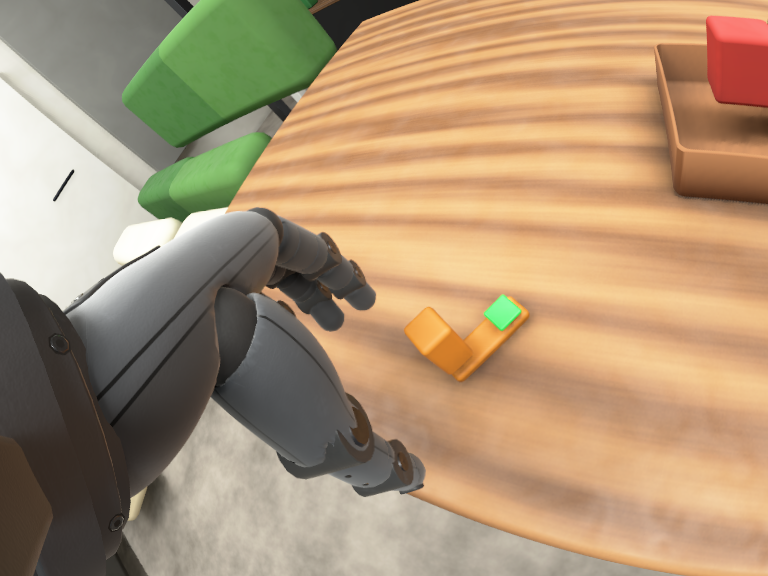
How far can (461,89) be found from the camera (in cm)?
38.4

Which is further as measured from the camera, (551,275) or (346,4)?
(346,4)

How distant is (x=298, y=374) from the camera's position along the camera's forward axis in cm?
8.7

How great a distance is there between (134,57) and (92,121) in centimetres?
55.1

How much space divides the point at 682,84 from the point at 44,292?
2.853m

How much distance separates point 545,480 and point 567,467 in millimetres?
14

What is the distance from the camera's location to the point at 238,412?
85 mm

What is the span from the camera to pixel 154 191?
62.18 inches

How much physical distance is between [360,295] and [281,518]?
4.117ft

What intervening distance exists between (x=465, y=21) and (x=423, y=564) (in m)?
1.202

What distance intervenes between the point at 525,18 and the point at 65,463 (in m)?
0.585

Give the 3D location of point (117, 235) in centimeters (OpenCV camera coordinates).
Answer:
(-180.5, -35.6, 212.6)

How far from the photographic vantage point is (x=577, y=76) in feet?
0.994

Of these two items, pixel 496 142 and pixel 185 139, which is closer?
pixel 496 142

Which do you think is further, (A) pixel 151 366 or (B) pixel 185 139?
(B) pixel 185 139

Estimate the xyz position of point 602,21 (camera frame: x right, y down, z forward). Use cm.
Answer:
(26.2, -31.9, 32.4)

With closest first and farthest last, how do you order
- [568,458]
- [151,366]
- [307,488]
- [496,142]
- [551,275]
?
[151,366]
[568,458]
[551,275]
[496,142]
[307,488]

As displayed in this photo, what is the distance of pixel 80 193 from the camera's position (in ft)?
6.134

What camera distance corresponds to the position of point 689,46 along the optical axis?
0.196 m

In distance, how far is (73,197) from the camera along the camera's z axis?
6.017ft

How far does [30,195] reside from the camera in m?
1.588

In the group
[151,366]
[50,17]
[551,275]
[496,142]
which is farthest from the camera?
[50,17]

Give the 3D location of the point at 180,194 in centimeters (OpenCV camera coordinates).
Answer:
(-81.8, -37.6, 135.0)
